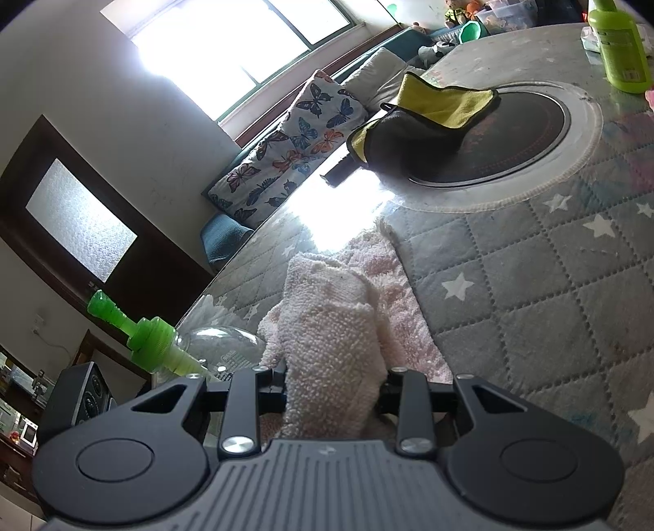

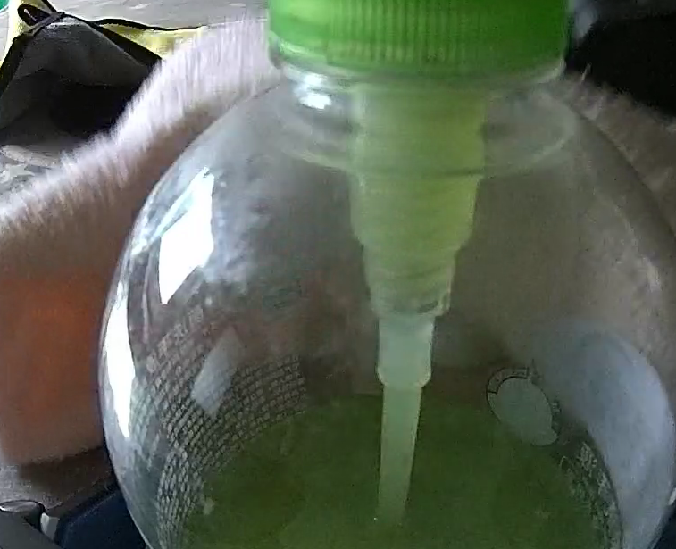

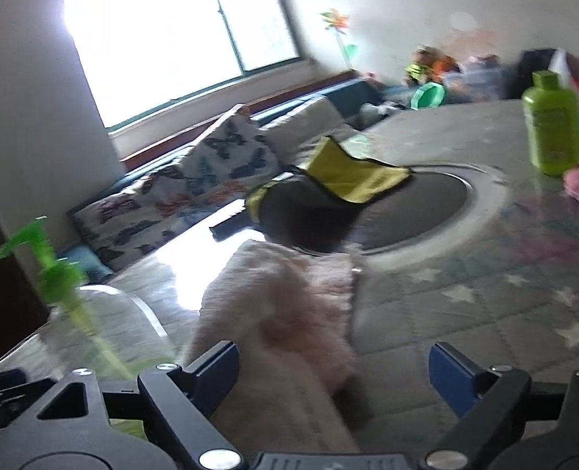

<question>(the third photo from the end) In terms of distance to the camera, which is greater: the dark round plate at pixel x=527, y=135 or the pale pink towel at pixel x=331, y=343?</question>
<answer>dark round plate</answer>
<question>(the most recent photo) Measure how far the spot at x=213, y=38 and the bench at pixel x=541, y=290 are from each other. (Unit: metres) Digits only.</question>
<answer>3.318</answer>
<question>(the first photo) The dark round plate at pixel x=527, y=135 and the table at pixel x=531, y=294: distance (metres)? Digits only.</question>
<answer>0.214</answer>
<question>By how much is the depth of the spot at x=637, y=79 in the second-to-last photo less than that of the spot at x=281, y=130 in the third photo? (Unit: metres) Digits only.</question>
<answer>2.151</answer>
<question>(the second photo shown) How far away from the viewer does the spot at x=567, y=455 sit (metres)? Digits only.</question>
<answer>0.079</answer>
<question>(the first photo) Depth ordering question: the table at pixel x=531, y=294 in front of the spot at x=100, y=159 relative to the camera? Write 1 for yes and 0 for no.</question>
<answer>1</answer>
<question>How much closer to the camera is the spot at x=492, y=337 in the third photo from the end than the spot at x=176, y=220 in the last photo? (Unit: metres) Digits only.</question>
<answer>1.645</answer>
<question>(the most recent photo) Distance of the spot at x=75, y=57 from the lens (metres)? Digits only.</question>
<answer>1.721</answer>
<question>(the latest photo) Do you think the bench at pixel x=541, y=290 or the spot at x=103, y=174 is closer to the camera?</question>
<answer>bench at pixel x=541, y=290</answer>
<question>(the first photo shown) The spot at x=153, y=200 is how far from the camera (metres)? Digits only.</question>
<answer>1.720</answer>
